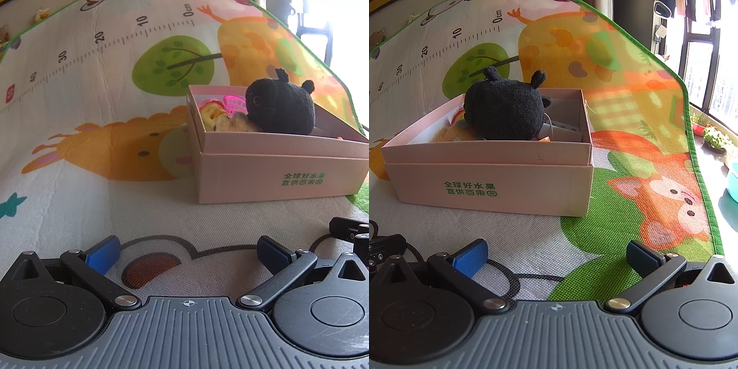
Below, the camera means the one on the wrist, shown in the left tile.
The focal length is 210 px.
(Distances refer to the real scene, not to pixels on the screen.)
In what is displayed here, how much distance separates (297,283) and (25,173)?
0.296 m

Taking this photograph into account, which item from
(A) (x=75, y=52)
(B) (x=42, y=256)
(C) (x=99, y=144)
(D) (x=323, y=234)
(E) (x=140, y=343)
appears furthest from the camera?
(A) (x=75, y=52)

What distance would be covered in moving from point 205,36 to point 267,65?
0.471 ft

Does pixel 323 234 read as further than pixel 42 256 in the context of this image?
Yes

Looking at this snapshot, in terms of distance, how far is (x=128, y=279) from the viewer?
5.11 inches

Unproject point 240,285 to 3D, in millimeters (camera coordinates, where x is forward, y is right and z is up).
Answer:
(126, 37, -67)

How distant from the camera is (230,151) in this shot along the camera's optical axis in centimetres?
15.7

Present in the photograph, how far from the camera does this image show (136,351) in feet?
0.128

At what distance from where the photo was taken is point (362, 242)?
0.092m

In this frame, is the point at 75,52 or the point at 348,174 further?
the point at 75,52

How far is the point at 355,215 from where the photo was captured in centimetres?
16.9

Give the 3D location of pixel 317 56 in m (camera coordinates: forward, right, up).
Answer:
(0.385, 0.332, 0.324)

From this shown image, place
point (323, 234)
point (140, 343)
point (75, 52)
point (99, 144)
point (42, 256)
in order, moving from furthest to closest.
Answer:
point (75, 52) > point (99, 144) > point (323, 234) > point (42, 256) > point (140, 343)

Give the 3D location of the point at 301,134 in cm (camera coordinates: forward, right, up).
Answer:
(20.3, 12.8, 5.6)

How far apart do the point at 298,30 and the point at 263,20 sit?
2846 mm

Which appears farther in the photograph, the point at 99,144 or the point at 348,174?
the point at 99,144

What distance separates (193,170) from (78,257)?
0.541ft

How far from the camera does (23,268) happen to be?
0.232 ft

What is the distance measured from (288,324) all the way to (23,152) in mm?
392

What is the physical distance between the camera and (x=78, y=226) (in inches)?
6.29

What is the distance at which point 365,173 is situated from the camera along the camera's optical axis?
0.174 m

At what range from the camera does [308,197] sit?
18.9cm

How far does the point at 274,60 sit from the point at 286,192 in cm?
35.2
